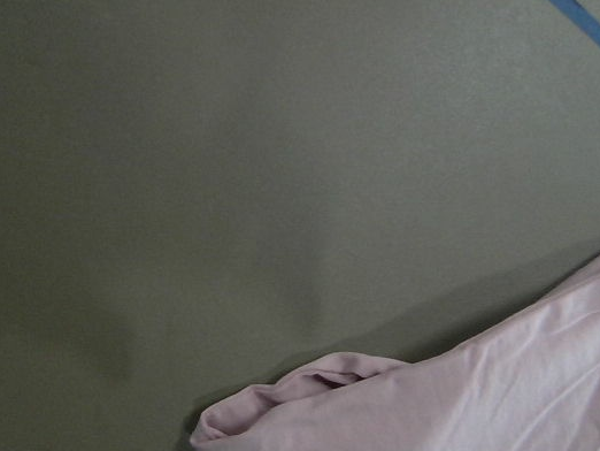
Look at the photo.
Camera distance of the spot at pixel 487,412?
About 22.7 centimeters.
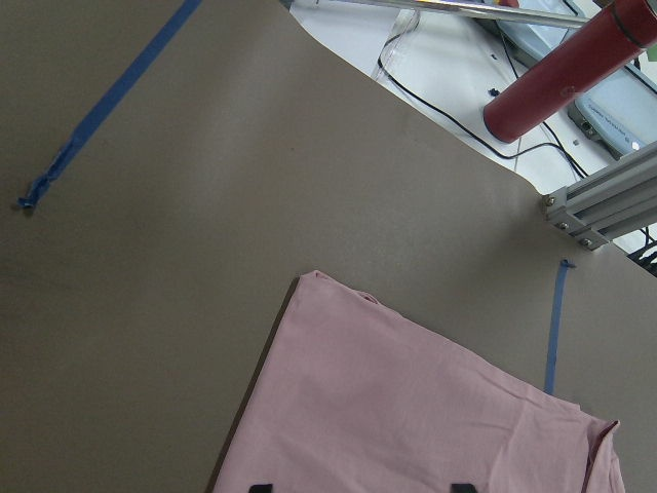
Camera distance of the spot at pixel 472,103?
About 65.8 centimeters.
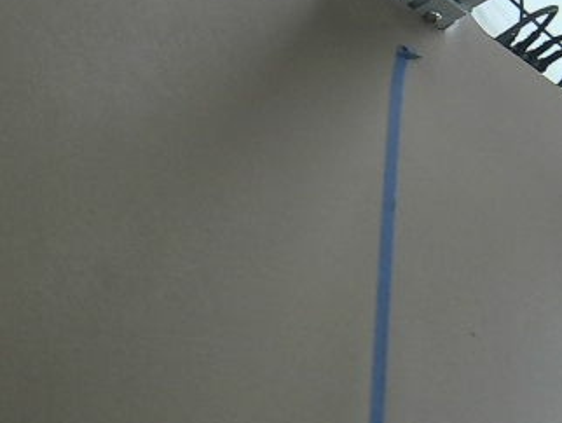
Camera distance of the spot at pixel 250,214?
About 37.8 centimeters.
